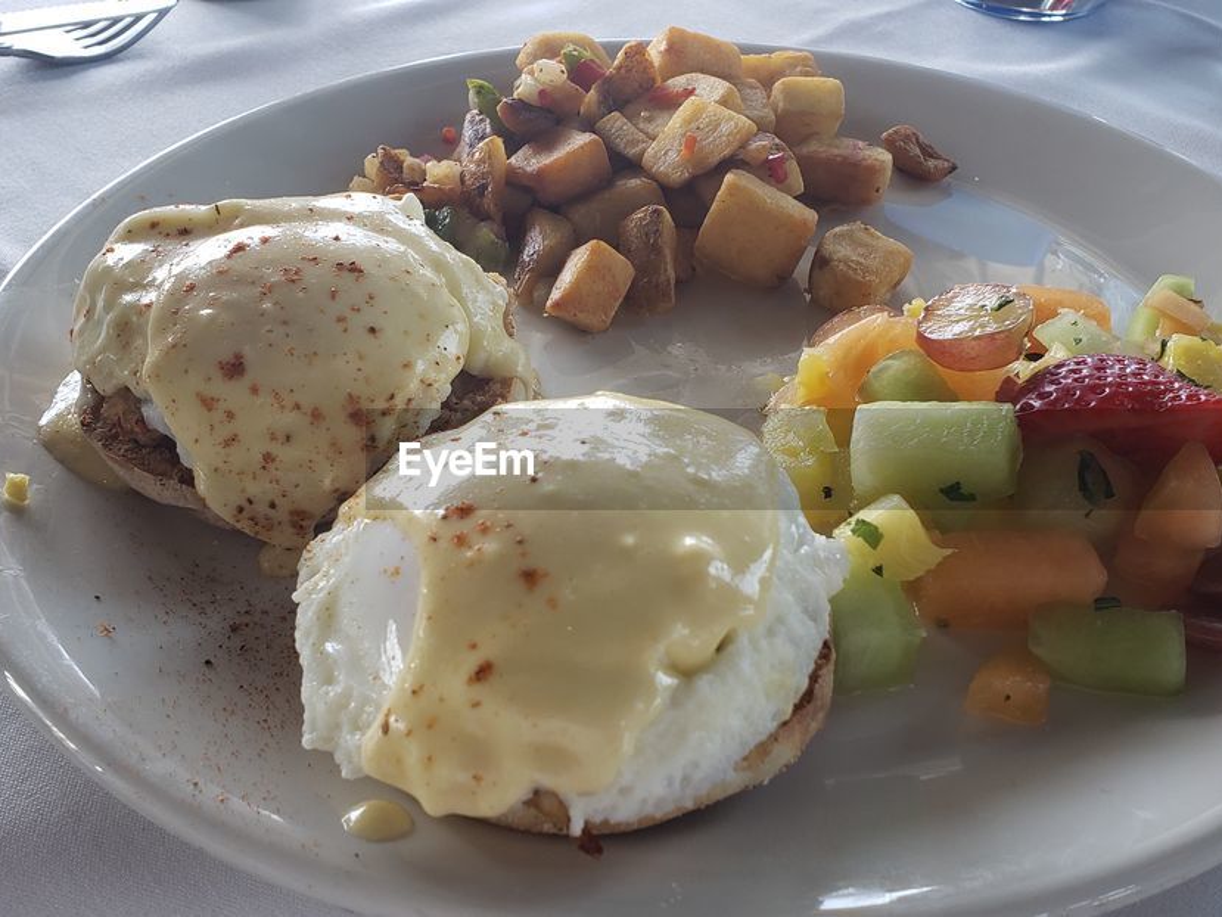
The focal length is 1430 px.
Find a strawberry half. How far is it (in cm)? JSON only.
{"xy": [1126, 409], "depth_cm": 23.6}
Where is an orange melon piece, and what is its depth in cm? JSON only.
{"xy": [1006, 578], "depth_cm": 23.4}
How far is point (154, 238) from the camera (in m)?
0.27
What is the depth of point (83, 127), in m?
0.39
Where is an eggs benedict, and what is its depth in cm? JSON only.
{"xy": [569, 621], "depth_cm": 19.0}
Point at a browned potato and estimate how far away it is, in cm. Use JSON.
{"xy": [696, 142], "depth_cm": 32.8}
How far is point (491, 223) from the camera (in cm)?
32.9
